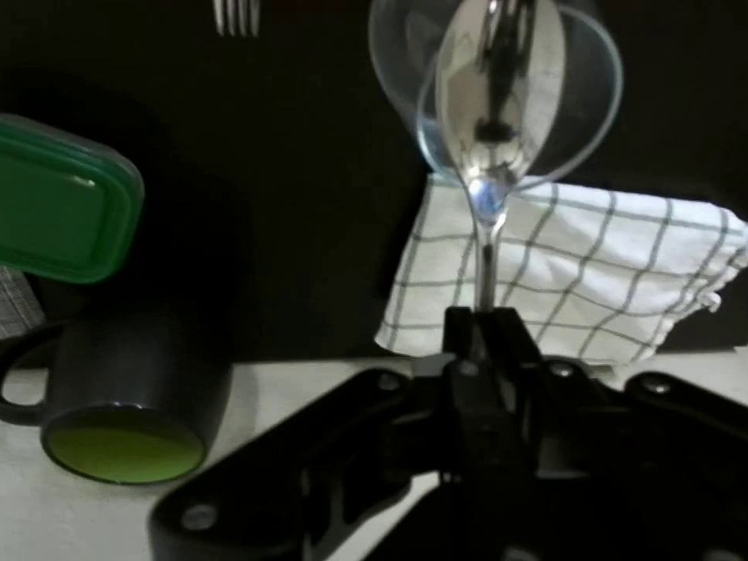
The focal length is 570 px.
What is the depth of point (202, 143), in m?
0.31
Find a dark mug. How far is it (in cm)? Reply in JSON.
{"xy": [127, 414], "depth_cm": 29.8}
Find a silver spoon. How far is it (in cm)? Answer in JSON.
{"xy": [501, 57], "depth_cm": 15.5}
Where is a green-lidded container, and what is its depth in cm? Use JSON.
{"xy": [37, 188], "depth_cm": 28.4}
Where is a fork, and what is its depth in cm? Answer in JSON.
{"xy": [241, 24], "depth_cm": 26.8}
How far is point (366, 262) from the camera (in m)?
0.39
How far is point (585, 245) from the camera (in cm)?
36.3
